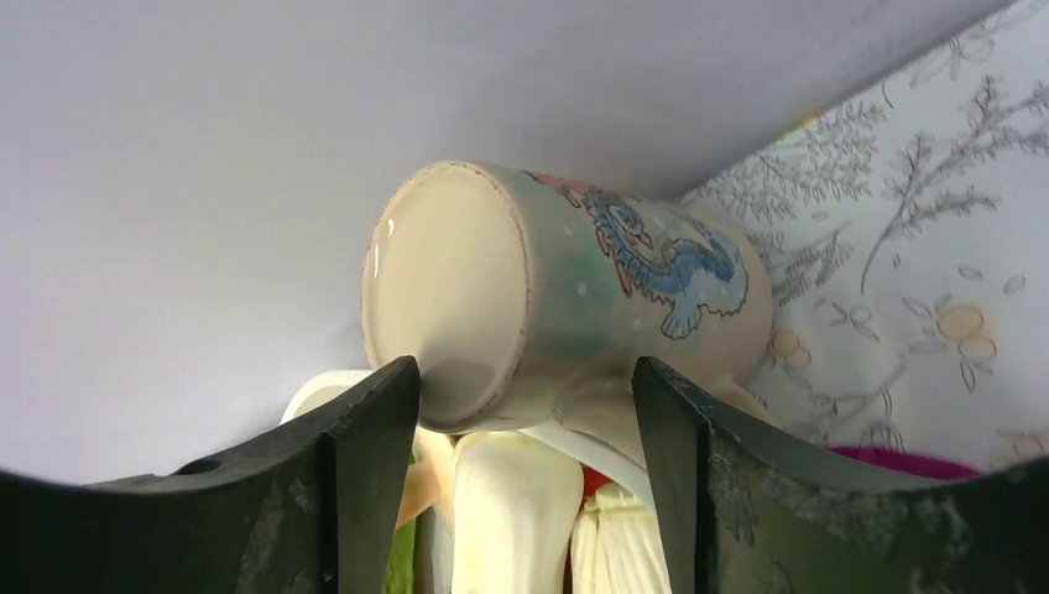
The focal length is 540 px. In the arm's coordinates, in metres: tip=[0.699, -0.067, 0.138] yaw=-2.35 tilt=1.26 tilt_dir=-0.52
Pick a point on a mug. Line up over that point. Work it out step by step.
Mug: pixel (544, 277)
Spot straight below the gripper: (526, 368)
Error right in the image ≈ 0.024 m
Error up in the image ≈ 0.015 m
Image right, in the arm's axes = (cos(yaw), sin(yaw)) = (cos(-2.35), sin(-2.35)) = (-0.703, -0.711)
Image up, in the arm's axes = (-sin(yaw), cos(yaw)) = (0.711, -0.703)
Move = error right · image right + error up · image up = 0.024 · (-0.703, -0.711) + 0.015 · (0.711, -0.703) = (-0.006, -0.028) m
Target = tip + move = (0.699, -0.067) + (-0.006, -0.028) = (0.693, -0.095) m
Length of the move = √((-0.006)² + (-0.028)²) = 0.029 m
Already lined up (within 0.02 m)? 0.029 ≥ 0.02, so no
